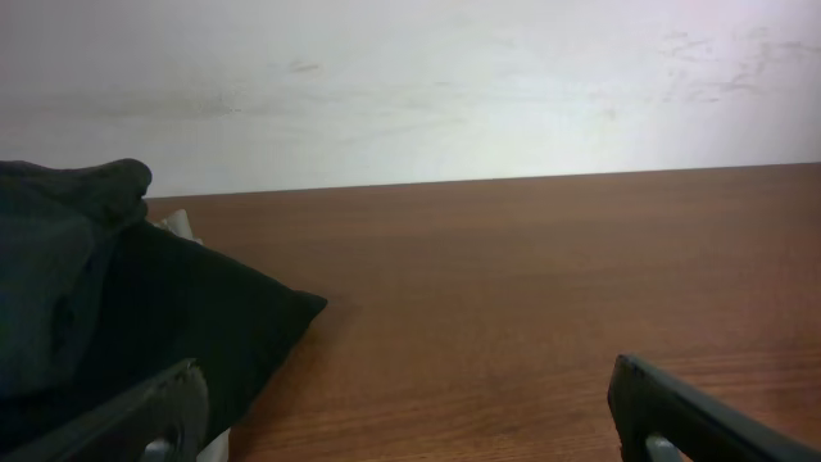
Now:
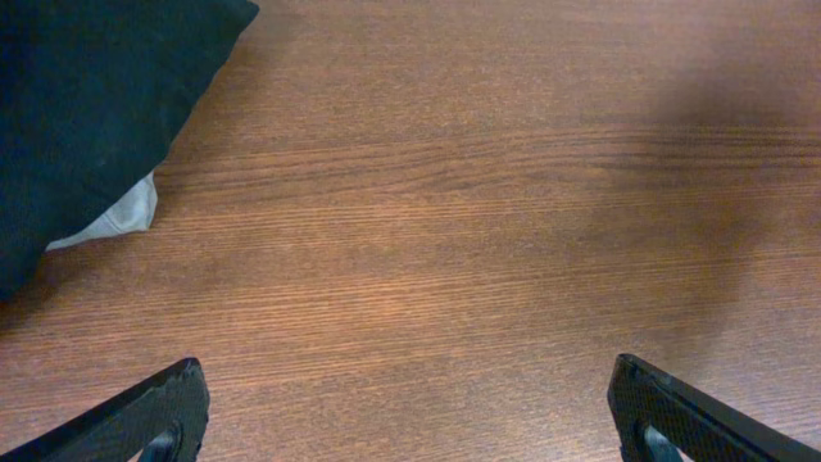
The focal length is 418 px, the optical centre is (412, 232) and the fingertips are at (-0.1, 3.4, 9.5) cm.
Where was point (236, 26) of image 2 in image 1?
[309, 315]
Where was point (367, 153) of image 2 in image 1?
[415, 406]
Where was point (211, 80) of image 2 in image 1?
[287, 355]
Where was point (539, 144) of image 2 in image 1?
[573, 385]
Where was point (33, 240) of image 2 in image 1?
out of view
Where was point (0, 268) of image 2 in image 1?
out of view
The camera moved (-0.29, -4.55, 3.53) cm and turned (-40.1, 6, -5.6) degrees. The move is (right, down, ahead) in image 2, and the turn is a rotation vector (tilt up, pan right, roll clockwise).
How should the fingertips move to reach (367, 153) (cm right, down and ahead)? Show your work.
Same point in image 1: (415, 406)
Lens distortion: small
Corrected for the turn = (415, 406) rotated by (40.1, -6, 5.6) degrees = (368, 98)
Shift in y = 98 - 153 = -55 px
Pixels from centre = 98 - 232 = -134 px
Depth = (focal length * move down - pixels from centre * move ahead) / shift = (418 * (-4.55) - (-134) * 3.53) / (-55) = (-1901.9 - (-473.02)) / (-55) = -1428.88 / (-55) = 26.0 cm
Right of the camera = (x - centre x) * depth / focal length = (367 - 412) * 26.0 / 418 = -2.8 cm
Down from the camera = (y - centre y) * depth / focal length = (153 - 232) * 26.0 / 418 = -4.9 cm
Offset = (right, down, depth) - fingertips = (-2.8, -4.9, 26.0) - (-0.1, 3.4, 9.5) = (-2.7, -8.3, 16.5) cm
Between the fingers? no
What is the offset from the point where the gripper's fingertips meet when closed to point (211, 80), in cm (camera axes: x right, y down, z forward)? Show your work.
Same point in image 1: (287, 355)
Lens distortion: small
Corrected for the turn = (287, 355) rotated by (40.1, -6, 5.6) degrees = (230, 30)
Shift in y = 30 - 80 = -50 px
Pixels from centre = 30 - 232 = -202 px
Depth = (focal length * move down - pixels from centre * move ahead) / shift = (418 * (-4.55) - (-202) * 3.53) / (-50) = (-1901.9 - (-713.06)) / (-50) = -1188.84 / (-50) = 23.8 cm
Right of the camera ~ -11.6 cm
Down from the camera ~ -8.7 cm
Offset = (right, down, depth) - fingertips = (-11.6, -8.7, 23.8) - (-0.1, 3.4, 9.5) = (-11.5, -12.1, 14.3) cm
Between the fingers? no
